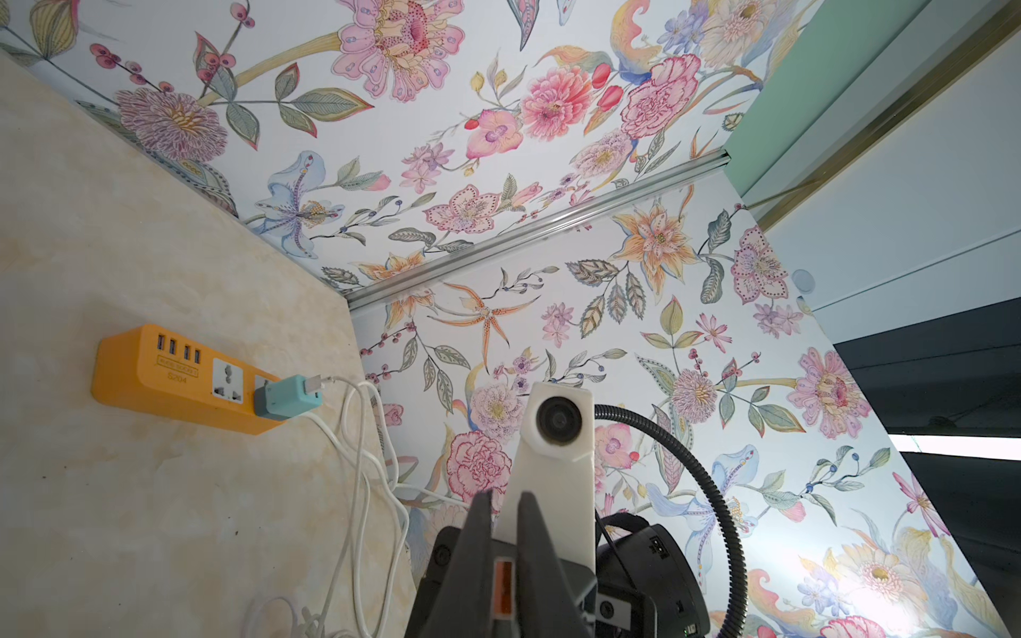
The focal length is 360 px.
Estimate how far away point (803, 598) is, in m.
0.651
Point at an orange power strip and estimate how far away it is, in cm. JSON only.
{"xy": [181, 387], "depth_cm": 27.2}
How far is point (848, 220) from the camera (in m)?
1.760
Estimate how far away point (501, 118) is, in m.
0.535
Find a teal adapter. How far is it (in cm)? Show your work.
Pixel: (287, 397)
Opposite edges: (284, 379), (293, 417)
Apparent size = sqrt((293 - 284)**2 + (417 - 379)**2) = 39 px
True size ~ 3.8 cm
Depth = focal length * true size / apparent size = 360 * 3.8 / 39 = 35.1 cm
